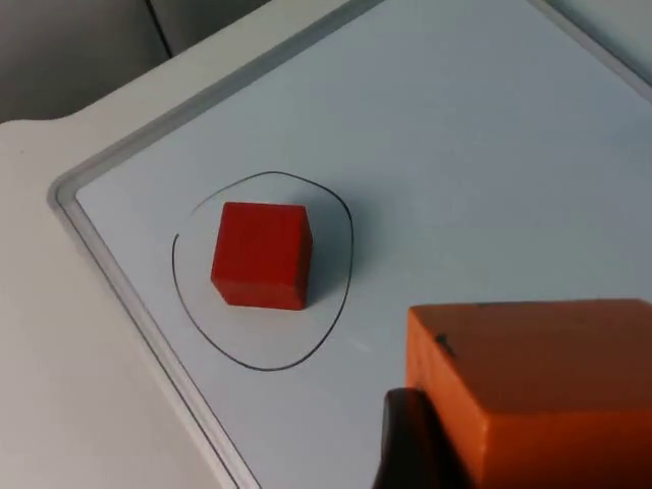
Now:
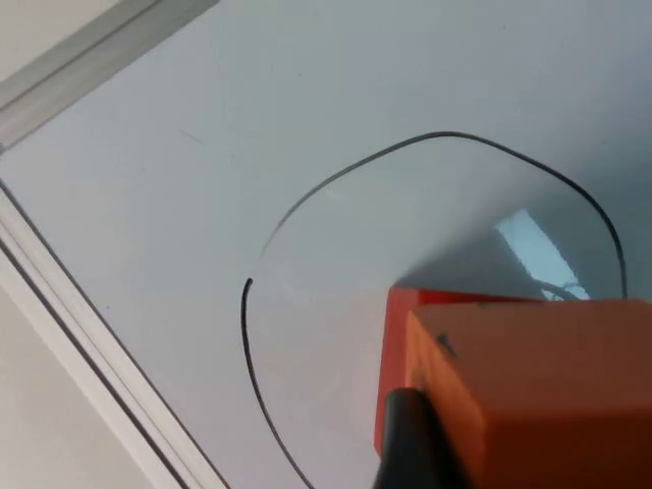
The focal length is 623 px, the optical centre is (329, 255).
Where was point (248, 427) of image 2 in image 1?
[174, 305]
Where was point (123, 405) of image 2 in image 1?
[116, 297]
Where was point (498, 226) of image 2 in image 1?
hidden
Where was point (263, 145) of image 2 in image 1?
[193, 181]
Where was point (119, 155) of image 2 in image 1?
[128, 188]
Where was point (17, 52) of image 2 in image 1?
[89, 149]
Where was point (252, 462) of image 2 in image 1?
[174, 321]
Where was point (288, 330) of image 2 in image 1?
[197, 260]
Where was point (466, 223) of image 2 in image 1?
hidden
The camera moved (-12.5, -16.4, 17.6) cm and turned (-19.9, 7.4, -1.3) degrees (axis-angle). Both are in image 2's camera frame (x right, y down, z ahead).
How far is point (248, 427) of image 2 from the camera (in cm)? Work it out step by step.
Same point in image 1: (174, 305)
Lens distortion: small
Corrected for the turn = (174, 305) rotated by (19.9, -7.4, 1.3) degrees = (79, 77)
Disparity in y = 77 - 427 = -350 px
Pixels from centre = 77 - 255 = -178 px
Depth = (focal length · move down - pixels from centre · move ahead) / disparity = (623 · (-16.4) - (-178) · 17.6) / (-350) = (-10217.2 - (-3132.8)) / (-350) = -7084.4 / (-350) = 20.2 cm
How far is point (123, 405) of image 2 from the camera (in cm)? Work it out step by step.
Same point in image 1: (116, 297)
Lens distortion: small
Corrected for the turn = (116, 297) rotated by (19.9, -7.4, 1.3) degrees = (11, 65)
Disparity in y = 65 - 405 = -340 px
Pixels from centre = 65 - 255 = -190 px
Depth = (focal length · move down - pixels from centre · move ahead) / disparity = (623 · (-16.4) - (-190) · 17.6) / (-340) = (-10217.2 - (-3344)) / (-340) = -6873.2 / (-340) = 20.2 cm
